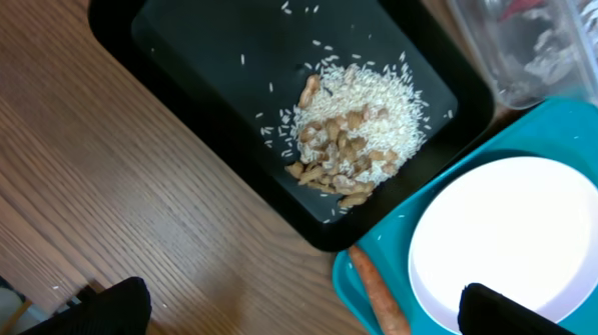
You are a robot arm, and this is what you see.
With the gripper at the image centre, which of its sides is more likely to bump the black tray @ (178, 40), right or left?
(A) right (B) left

(B) left

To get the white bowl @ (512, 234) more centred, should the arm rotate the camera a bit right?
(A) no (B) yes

(B) yes

